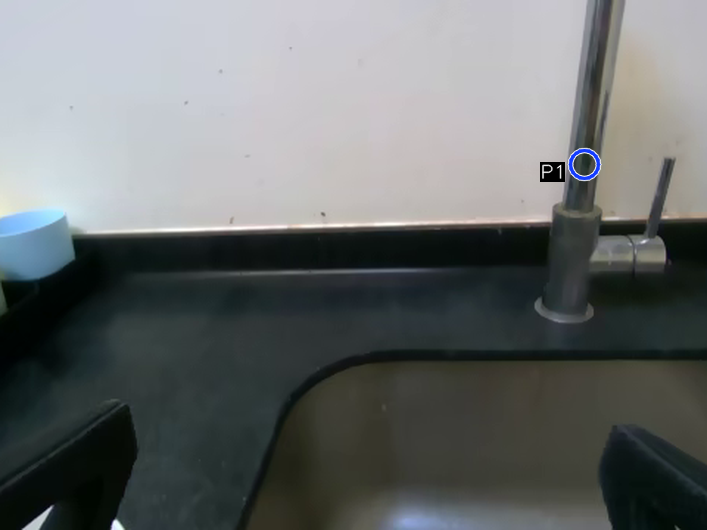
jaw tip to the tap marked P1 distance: 32 cm
